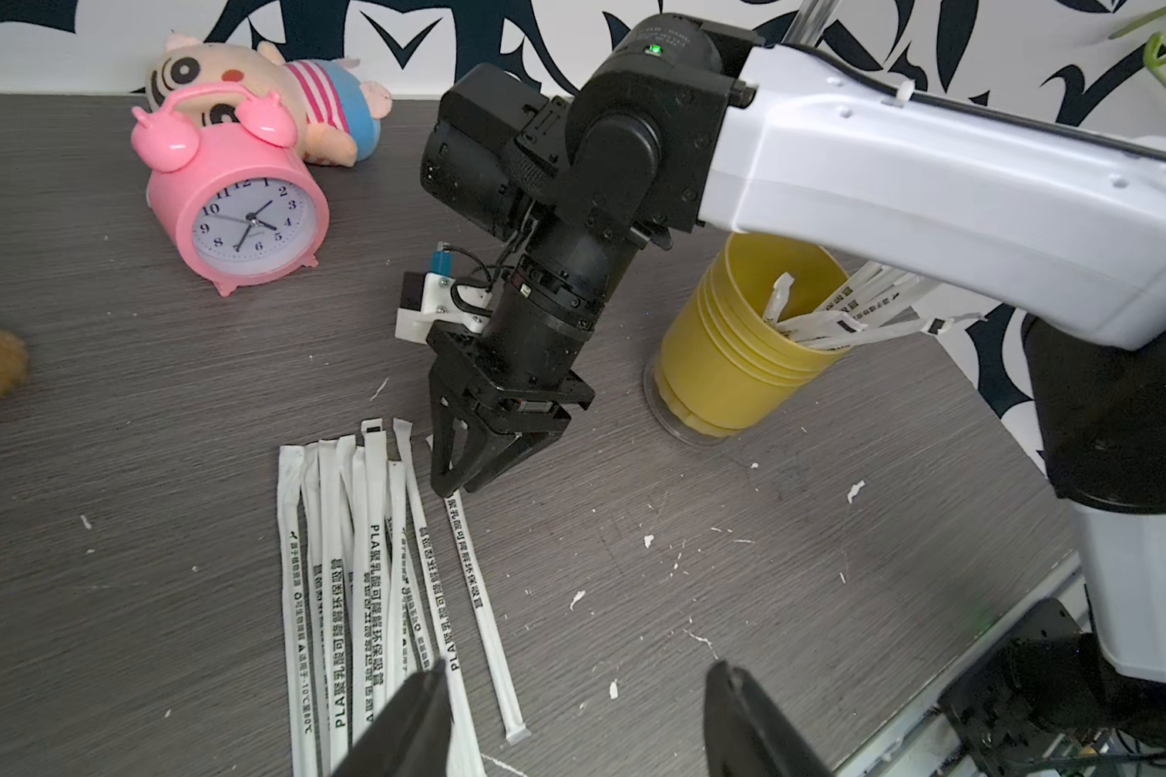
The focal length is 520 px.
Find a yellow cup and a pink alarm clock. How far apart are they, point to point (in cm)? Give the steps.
Yellow cup: pixel (727, 370), depth ~ 38.3 cm
Pink alarm clock: pixel (233, 196), depth ~ 35.1 cm
Gap in the image plane ~ 36.2 cm
Depth gap = 38.3 - 35.1 = 3.2 cm
Distance = sqrt(gap in the image plane**2 + depth gap**2) = sqrt(36.2**2 + 3.2**2) = 36.3 cm
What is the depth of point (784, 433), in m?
0.513
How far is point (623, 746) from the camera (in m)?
0.339
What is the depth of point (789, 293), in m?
0.391
